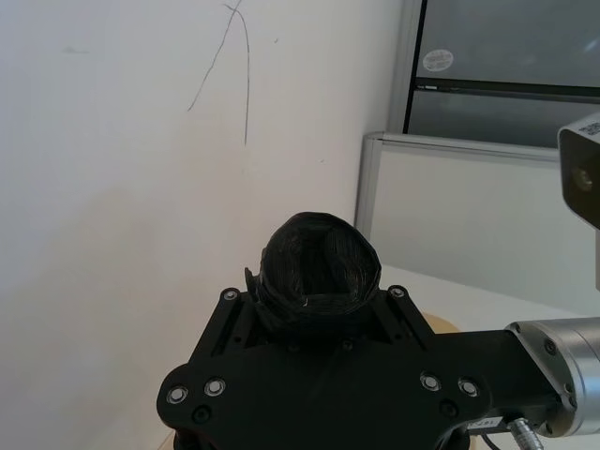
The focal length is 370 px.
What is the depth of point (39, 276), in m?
0.20
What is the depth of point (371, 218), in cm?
105.1
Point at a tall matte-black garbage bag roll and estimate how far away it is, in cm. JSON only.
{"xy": [315, 285], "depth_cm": 14.5}
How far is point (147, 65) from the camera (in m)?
0.24
